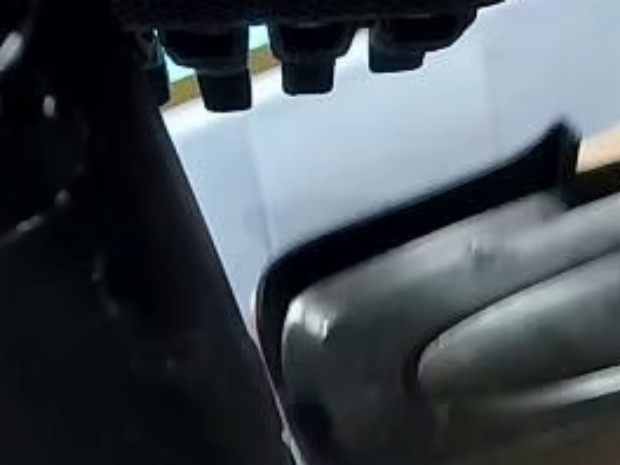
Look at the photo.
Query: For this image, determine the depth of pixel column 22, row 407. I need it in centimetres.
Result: Looks like 6.1 centimetres.
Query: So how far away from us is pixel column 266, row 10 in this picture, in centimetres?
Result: It's about 7.1 centimetres away.
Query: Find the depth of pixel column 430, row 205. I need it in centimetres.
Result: That's 33.4 centimetres.
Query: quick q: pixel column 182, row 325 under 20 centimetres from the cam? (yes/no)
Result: Yes.
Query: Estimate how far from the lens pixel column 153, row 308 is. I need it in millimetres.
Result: Its depth is about 64 millimetres.
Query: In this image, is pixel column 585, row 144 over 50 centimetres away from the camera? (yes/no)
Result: No.
